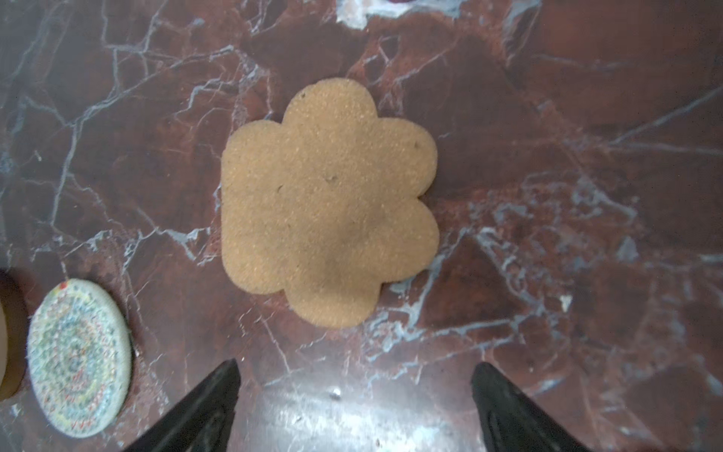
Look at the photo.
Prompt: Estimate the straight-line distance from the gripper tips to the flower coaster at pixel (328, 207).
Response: 0.071 m

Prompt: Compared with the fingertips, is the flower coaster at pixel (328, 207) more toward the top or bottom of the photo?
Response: top

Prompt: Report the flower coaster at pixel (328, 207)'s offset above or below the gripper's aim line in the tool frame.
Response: 0.037 m up

